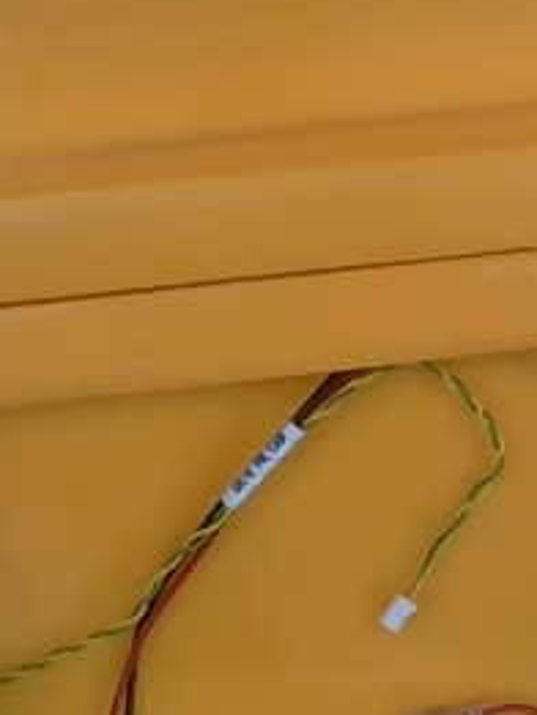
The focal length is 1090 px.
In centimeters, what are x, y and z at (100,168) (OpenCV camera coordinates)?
(-2.9, -3.3, 20.0)

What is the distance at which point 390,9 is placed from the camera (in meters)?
0.217

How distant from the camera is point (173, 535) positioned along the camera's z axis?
241mm

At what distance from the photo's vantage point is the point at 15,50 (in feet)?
0.728

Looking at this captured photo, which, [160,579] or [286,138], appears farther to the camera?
[160,579]

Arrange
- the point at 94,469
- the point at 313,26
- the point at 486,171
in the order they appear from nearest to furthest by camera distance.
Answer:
the point at 486,171, the point at 313,26, the point at 94,469

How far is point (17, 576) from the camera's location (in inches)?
9.63

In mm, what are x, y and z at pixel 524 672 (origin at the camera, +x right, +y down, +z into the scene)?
(60, 74, 244)

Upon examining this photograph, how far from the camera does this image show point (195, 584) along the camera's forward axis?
0.243m

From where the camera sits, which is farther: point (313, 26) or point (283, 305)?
point (313, 26)

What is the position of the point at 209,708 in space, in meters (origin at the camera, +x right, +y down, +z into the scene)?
(-0.014, 0.083, 0.249)

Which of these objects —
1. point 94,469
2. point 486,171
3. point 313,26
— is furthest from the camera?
point 94,469

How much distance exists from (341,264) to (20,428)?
0.102 metres

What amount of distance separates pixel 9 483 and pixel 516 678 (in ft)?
0.408

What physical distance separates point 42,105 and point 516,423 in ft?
0.382

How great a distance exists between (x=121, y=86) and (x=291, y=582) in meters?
0.110

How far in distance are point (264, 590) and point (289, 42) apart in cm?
11.6

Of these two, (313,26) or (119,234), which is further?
(313,26)

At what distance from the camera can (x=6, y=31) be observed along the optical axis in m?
0.221

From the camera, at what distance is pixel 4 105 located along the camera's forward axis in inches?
8.81

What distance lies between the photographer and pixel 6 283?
0.546 feet

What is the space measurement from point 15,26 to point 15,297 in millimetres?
77

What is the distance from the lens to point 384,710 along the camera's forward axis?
0.248m
